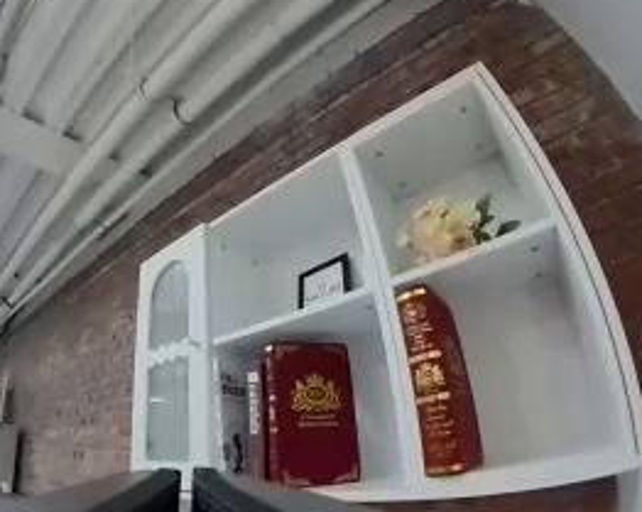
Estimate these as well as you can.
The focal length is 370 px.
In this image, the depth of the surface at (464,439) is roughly 0.50 meters.
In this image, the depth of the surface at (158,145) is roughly 1.38 meters.
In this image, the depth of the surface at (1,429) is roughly 1.78 meters.
